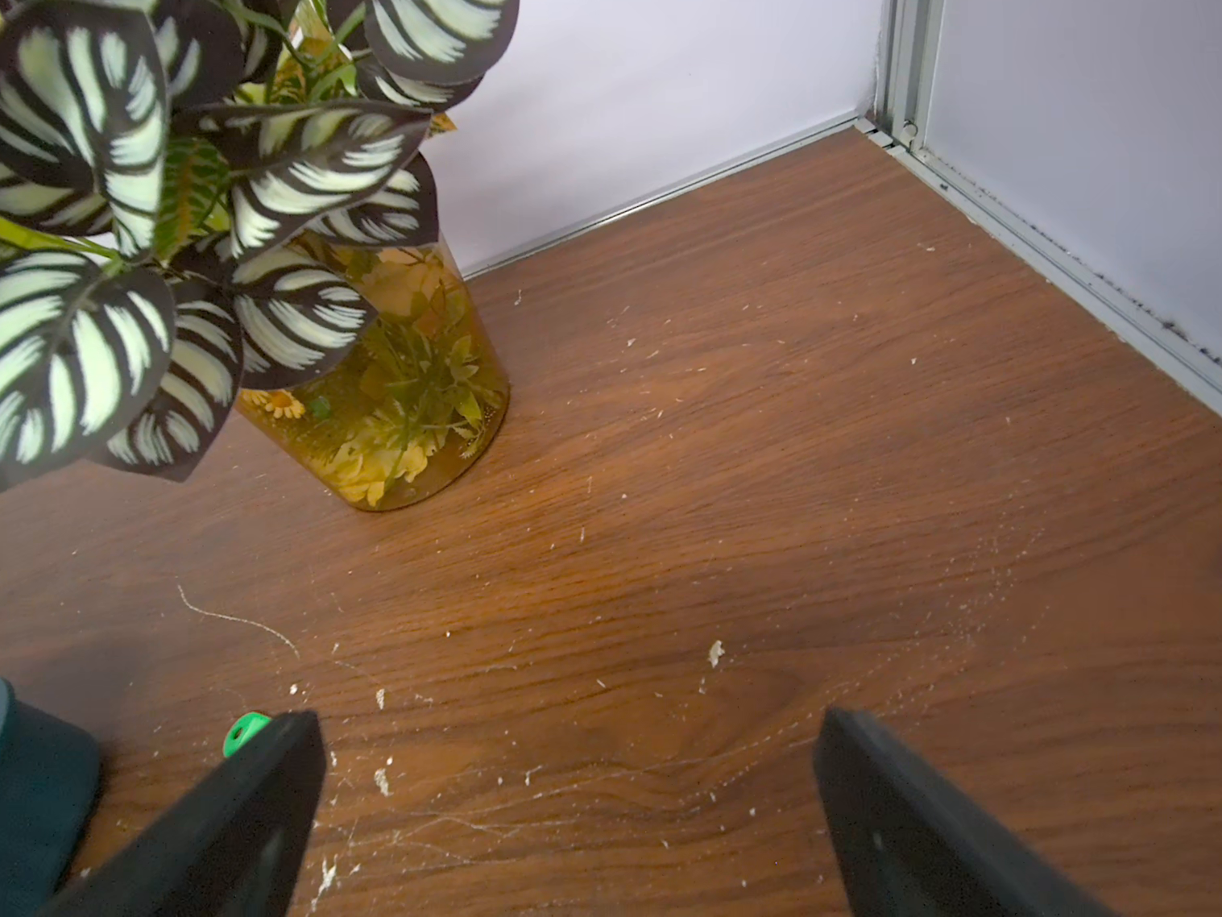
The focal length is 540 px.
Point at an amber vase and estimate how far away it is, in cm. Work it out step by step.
Pixel: (391, 425)
Edges: (328, 487), (452, 259)
Apparent size = √((452 - 328)² + (487 - 259)²) = 260 px
Real size ≈ 15.4 cm
Depth = focal length · real size / apparent size = 540 · 15.4 / 260 = 32.0 cm
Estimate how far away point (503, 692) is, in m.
0.26
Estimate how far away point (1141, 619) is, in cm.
19.0
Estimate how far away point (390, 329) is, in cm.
28.9
